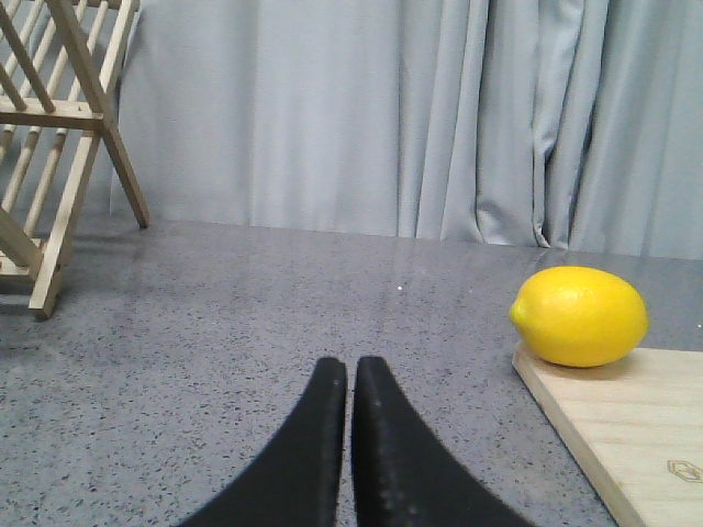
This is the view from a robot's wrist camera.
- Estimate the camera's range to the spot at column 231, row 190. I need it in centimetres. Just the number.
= 70.9
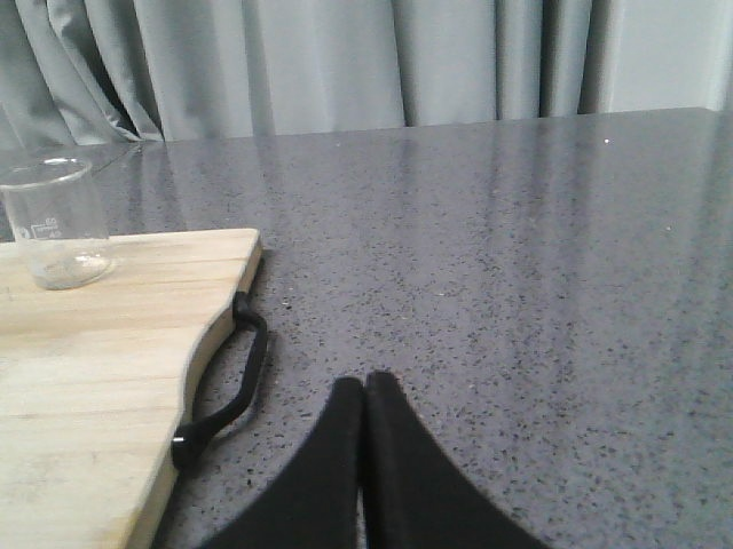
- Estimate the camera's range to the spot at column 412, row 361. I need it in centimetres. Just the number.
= 26.1
